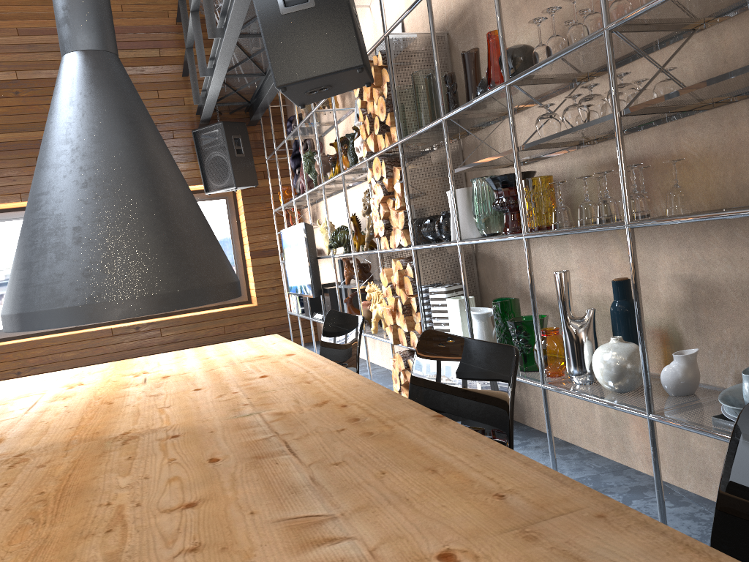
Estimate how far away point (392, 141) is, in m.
3.841
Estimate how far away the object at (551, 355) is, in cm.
257.2
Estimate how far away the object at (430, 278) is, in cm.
373.2
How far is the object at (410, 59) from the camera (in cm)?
357.1
